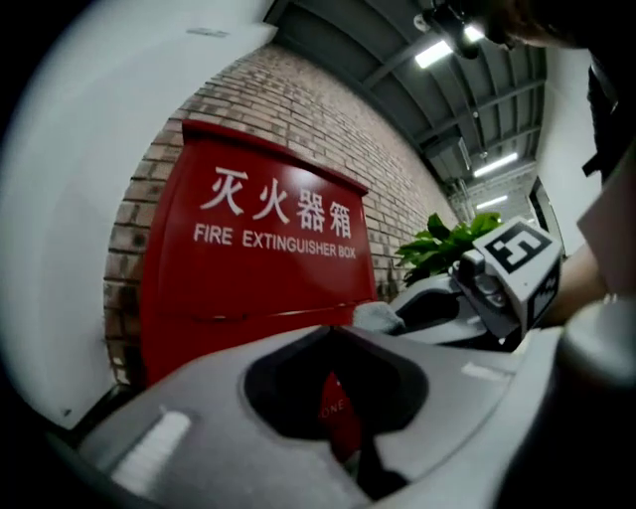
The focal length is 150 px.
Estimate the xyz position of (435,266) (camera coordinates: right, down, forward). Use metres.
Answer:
(0.332, 0.042, 0.382)

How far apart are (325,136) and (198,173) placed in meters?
0.71

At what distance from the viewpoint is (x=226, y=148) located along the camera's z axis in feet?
0.54

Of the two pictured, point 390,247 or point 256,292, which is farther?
point 390,247

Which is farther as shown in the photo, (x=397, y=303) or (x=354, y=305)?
(x=354, y=305)

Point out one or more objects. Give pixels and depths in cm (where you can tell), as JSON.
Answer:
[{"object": "brick wall", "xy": [298, 109]}, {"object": "box", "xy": [253, 262], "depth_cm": 16.1}]

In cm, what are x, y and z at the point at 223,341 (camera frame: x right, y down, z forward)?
(-10.2, 9.0, 12.3)

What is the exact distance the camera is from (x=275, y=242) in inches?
7.16

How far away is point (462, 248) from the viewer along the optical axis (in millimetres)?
365

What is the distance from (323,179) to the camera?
10.23 inches

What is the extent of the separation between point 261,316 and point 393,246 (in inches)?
29.57

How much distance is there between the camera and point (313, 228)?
0.22 m

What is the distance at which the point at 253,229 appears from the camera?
168 mm

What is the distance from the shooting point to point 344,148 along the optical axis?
704 millimetres

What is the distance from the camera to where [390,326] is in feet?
0.40

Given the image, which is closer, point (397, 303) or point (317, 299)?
point (397, 303)

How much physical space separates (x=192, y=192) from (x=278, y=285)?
0.492ft

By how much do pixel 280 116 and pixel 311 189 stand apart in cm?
56.7
